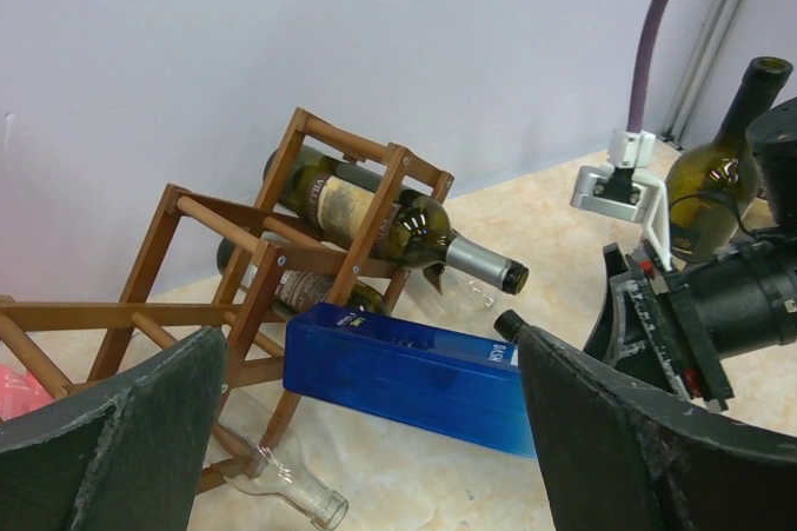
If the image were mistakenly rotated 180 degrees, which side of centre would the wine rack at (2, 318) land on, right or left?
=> Right.
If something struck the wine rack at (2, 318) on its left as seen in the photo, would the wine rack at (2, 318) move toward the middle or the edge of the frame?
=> The middle.
